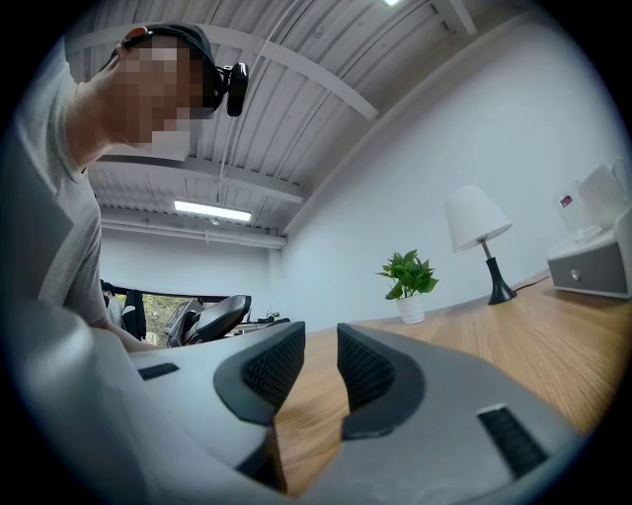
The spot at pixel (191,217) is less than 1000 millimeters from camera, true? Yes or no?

no

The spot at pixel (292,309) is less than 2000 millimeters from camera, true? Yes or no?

no

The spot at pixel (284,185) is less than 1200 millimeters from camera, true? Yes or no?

no

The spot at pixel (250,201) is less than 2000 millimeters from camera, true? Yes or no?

no

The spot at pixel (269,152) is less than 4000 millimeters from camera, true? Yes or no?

yes

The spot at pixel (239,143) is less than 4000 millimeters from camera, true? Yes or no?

yes

